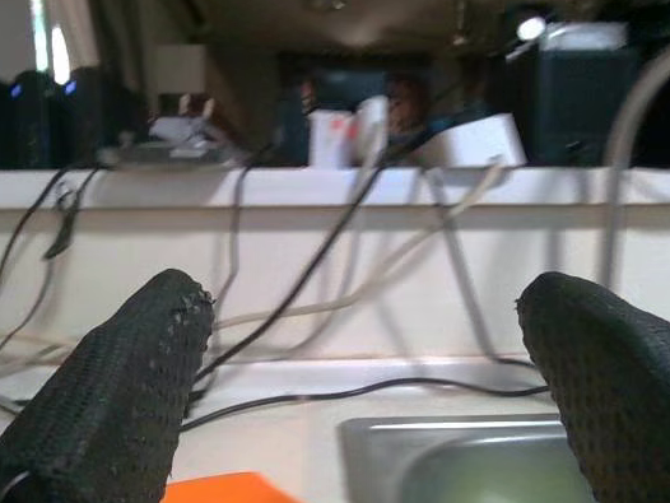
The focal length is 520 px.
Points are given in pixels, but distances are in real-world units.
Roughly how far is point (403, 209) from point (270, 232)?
14.0cm

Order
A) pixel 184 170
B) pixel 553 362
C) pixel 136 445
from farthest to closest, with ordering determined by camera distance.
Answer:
pixel 184 170, pixel 553 362, pixel 136 445

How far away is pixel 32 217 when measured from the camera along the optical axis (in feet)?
1.668

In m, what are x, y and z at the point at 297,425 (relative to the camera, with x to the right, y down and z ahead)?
(-0.036, 0.163, 0.474)

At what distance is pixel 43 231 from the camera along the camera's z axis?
0.522m

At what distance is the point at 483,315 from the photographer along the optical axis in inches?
21.84

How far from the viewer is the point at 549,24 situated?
66.6 cm

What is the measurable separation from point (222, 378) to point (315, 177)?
23.0cm

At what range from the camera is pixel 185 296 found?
0.091 m

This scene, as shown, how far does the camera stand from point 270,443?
0.444 meters

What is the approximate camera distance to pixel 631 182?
51.5cm

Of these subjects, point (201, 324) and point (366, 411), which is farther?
point (366, 411)

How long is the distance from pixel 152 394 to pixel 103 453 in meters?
0.013

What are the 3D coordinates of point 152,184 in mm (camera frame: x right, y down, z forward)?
(-179, -66, 499)

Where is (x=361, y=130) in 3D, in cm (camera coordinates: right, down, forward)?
(2.6, -12.3, 52.4)

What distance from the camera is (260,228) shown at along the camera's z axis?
1.748ft

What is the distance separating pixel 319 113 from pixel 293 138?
1.50 inches

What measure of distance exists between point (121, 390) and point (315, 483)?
36.0cm

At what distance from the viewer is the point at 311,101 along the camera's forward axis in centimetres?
56.0

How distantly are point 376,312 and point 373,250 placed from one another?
0.067 m

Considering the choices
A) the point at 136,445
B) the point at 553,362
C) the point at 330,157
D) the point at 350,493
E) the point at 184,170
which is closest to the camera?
the point at 136,445

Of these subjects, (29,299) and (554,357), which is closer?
(554,357)
